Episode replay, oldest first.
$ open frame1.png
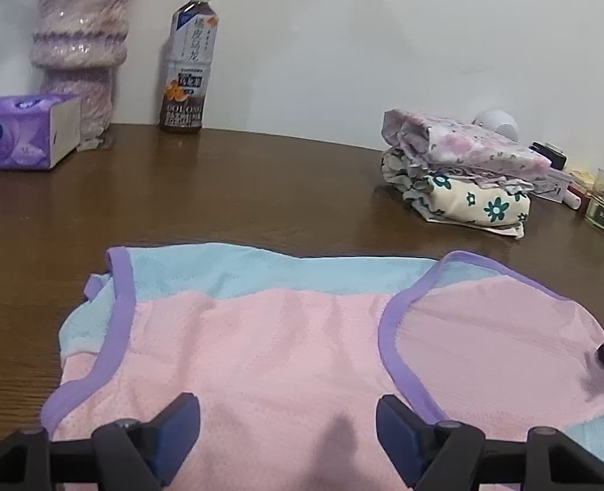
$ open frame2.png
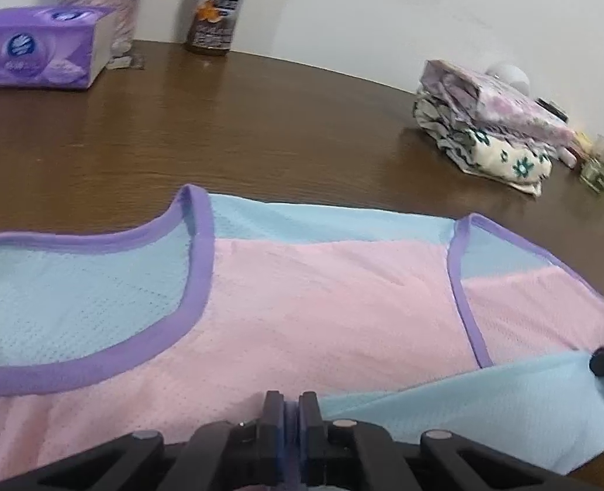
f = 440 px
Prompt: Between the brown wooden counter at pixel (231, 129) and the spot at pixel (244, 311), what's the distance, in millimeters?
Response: 209 mm

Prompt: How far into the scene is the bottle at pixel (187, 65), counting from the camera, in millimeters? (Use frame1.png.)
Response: 530 mm

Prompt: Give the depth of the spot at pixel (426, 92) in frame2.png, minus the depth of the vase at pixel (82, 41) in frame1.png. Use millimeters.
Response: 79 mm

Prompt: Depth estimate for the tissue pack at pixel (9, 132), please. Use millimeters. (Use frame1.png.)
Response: 352 mm

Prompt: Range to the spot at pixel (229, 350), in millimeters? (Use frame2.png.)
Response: 179 mm

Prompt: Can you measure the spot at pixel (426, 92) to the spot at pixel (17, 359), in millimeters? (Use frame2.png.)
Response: 521 mm

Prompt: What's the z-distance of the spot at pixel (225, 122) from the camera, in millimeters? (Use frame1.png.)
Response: 650 mm

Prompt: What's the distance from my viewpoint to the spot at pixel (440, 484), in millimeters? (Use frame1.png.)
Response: 69 mm

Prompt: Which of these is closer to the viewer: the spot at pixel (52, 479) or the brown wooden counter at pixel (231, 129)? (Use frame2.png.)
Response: The spot at pixel (52, 479)

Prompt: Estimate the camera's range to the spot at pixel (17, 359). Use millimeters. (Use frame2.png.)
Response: 139 mm

